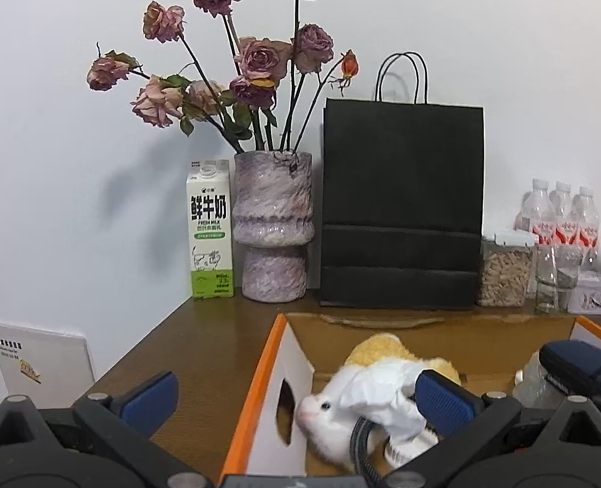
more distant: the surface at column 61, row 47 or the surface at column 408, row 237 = surface at column 61, row 47
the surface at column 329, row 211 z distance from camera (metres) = 0.57
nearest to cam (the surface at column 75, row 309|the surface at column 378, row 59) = surface at column 378, row 59
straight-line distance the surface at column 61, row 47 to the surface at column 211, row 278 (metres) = 0.70
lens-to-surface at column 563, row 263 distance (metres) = 0.55
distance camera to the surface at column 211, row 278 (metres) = 0.62
